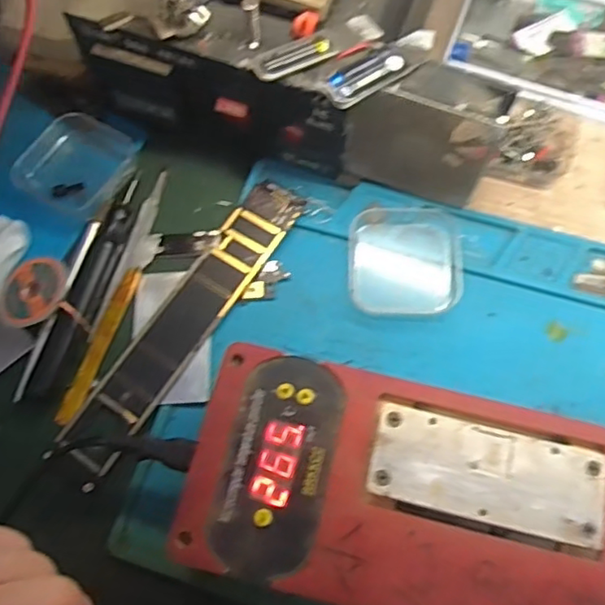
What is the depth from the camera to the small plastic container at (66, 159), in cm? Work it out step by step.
Opposite edges: (35, 139), (120, 188)
Actual size across the view ≈ 6.2 cm
Size in pixels = √((120 - 35)² + (188 - 139)²) = 98 px
Focal length ≈ 610 px
Distance from the camera = focal length × actual size / size in pixels = 610 × 6.2 / 98 = 38.6 cm
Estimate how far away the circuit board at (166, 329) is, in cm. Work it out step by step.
Opposite edges: (288, 190), (95, 436)
Actual size across the view ≈ 17.8 cm
Size in pixels = √((288 - 95)² + (436 - 190)²) = 313 px
Distance from the camera = focal length × actual size / size in pixels = 610 × 17.8 / 313 = 34.7 cm
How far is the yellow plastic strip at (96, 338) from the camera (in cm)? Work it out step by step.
Opposite edges: (134, 269), (61, 425)
Actual size across the view ≈ 9.8 cm
Size in pixels = √((134 - 61)² + (425 - 269)²) = 172 px
Distance from the camera = focal length × actual size / size in pixels = 610 × 9.8 / 172 = 34.8 cm
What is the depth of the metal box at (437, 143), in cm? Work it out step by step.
Opposite edges: (350, 109), (495, 155)
Actual size across the view ≈ 8.6 cm
Size in pixels = √((495 - 350)² + (155 - 109)²) = 152 px
Distance from the camera = focal length × actual size / size in pixels = 610 × 8.6 / 152 = 34.5 cm
